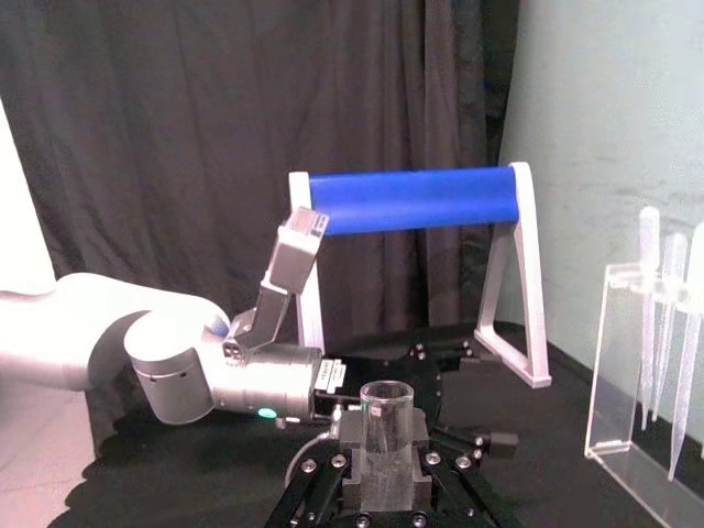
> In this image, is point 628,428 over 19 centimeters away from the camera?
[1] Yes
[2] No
1
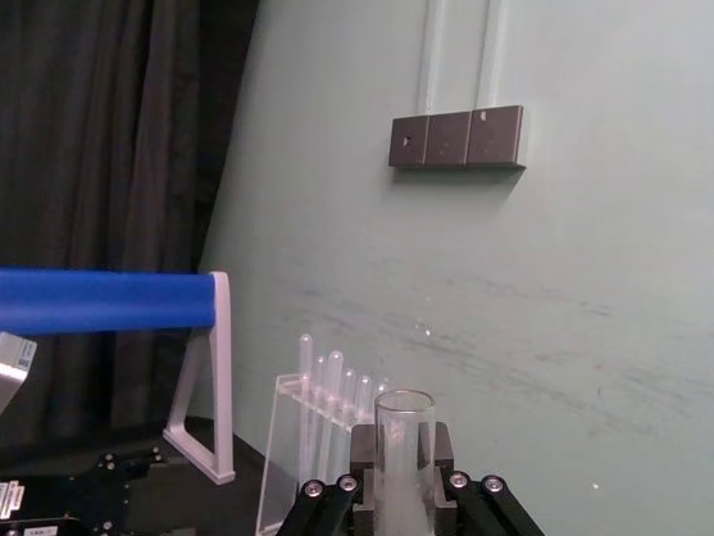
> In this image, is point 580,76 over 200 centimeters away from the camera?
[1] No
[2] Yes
1
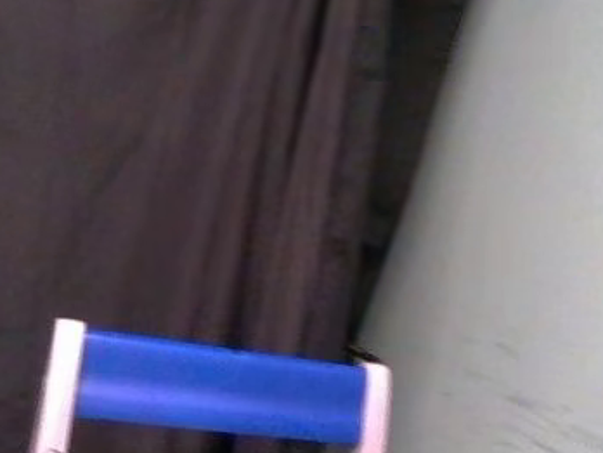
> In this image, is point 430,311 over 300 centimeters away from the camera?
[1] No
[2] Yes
1
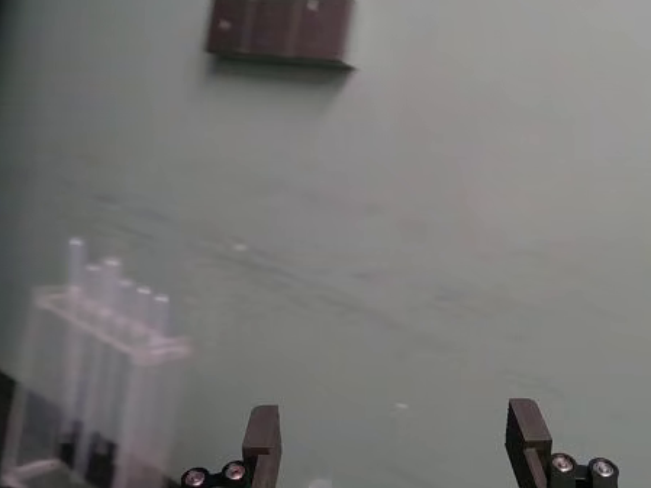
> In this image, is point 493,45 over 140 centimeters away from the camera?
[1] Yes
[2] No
2
